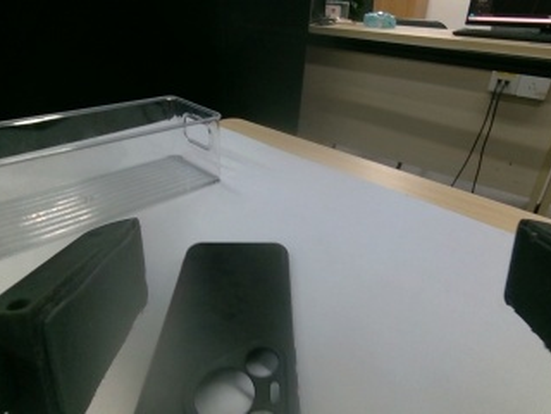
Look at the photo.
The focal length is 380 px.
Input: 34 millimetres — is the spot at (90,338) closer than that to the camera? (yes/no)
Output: no
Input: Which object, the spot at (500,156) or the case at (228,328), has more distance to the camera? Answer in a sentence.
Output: The spot at (500,156) sits farther back.
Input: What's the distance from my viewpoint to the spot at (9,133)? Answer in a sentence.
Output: It's 344 millimetres away.
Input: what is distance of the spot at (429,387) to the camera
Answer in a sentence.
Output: The depth is 196 millimetres.
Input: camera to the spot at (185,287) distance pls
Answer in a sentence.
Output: The camera is 249 millimetres from the spot at (185,287).
